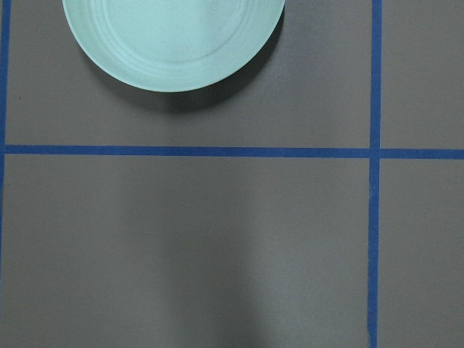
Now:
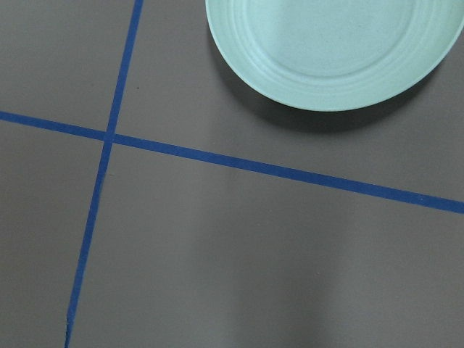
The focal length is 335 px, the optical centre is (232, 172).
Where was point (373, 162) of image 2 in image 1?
[242, 128]
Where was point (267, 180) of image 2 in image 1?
[155, 161]
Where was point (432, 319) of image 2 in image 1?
[311, 248]
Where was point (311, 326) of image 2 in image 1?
[216, 279]
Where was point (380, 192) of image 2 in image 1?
[251, 152]
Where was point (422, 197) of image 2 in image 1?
[285, 149]
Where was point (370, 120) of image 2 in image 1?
[233, 92]
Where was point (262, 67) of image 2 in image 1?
[130, 61]
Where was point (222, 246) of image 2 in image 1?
[127, 227]
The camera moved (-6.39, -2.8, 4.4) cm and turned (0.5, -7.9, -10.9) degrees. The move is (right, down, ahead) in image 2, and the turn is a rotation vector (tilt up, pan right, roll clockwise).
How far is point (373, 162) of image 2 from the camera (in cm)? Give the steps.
In image 1: (242, 128)
Lens distortion: small
With the camera's turn undone = (242, 128) rotated by (-0.5, 7.9, 10.9) degrees = (296, 137)
Shift in x = 296 − 373 = -77 px
Pixels from centre = 296 − 232 = 64 px
Depth = (focal length × move right − pixels from centre × move ahead) / shift = (335 × (-6.39) − 64 × 4.4) / (-77) = (-2140.65 − 281.6) / (-77) = -2422.25 / (-77) = 31.5 cm
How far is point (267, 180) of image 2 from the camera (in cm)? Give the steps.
In image 1: (155, 161)
Lens distortion: small
With the camera's turn undone = (155, 161) rotated by (-0.5, 7.9, 10.9) degrees = (205, 154)
Shift in x = 205 − 267 = -62 px
Pixels from centre = 205 − 232 = -27 px
Depth = (focal length × move right − pixels from centre × move ahead) / shift = (335 × (-6.39) − (-27) × 4.4) / (-62) = (-2140.65 − (-118.8)) / (-62) = -2021.85 / (-62) = 32.6 cm
